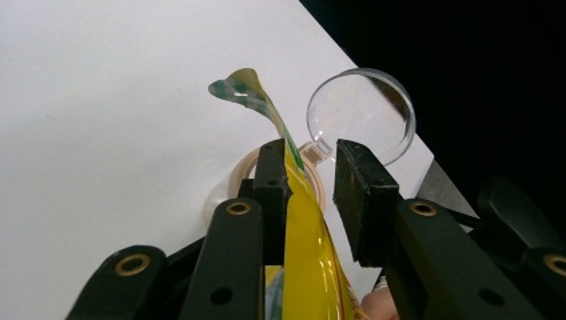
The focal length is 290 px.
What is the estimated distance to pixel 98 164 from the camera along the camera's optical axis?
0.25 meters

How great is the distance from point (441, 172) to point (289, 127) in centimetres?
136.6

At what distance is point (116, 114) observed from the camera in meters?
0.28

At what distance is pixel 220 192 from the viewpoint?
0.978ft

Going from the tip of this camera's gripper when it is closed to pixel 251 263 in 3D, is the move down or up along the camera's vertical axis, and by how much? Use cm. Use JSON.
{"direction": "down", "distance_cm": 1.8}

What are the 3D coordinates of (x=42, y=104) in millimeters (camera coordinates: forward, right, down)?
(247, -208, -48)

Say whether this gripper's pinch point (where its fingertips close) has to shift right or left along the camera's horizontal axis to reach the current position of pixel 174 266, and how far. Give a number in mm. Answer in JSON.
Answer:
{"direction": "left", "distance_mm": 35}

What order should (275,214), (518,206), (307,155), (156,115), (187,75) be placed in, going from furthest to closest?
(518,206) → (187,75) → (156,115) → (307,155) → (275,214)

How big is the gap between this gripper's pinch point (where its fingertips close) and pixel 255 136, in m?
0.24

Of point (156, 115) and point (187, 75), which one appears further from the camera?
point (187, 75)

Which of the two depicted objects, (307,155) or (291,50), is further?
(291,50)

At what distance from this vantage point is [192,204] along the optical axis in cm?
28.0

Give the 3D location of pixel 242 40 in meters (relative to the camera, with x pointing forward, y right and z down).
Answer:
(0.387, -0.055, -0.160)

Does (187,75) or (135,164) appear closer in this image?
(135,164)

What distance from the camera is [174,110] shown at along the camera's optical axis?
1.000ft

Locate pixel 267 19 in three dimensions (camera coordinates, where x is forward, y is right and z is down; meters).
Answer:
(0.426, -0.023, -0.208)

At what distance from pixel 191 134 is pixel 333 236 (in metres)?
0.20

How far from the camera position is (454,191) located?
1435mm

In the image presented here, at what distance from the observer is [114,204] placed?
247mm

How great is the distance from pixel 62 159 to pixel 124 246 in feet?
0.29

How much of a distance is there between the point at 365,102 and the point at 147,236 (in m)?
0.21

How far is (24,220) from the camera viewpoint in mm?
215

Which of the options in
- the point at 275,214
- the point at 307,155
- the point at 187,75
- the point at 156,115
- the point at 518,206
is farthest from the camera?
the point at 518,206

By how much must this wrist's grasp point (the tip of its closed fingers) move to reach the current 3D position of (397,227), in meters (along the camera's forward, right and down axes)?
(-0.038, 0.019, 0.015)

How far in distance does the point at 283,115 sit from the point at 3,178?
27.4 cm

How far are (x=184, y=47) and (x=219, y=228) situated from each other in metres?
0.33

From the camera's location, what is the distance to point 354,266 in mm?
347
